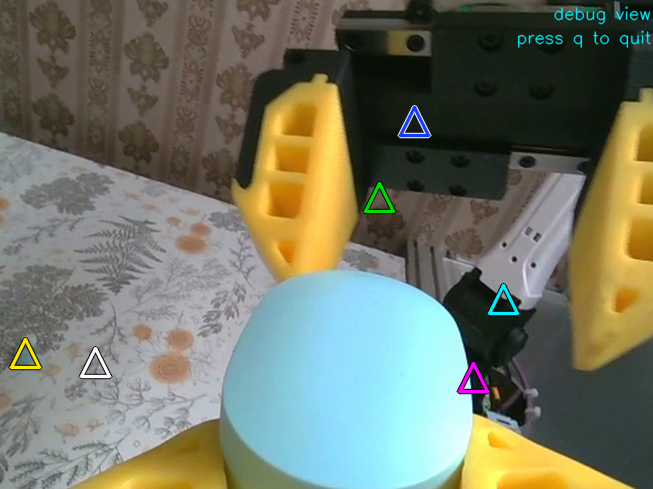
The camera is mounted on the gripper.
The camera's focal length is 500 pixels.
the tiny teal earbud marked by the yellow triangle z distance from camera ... 18 inches
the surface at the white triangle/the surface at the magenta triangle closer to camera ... The surface at the white triangle
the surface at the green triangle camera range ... 32 inches
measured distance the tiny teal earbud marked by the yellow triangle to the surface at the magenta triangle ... 18 inches
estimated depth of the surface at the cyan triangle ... 19 inches
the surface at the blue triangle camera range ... 7 inches
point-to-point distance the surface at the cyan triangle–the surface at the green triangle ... 14 inches
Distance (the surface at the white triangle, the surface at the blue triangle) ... 17 inches
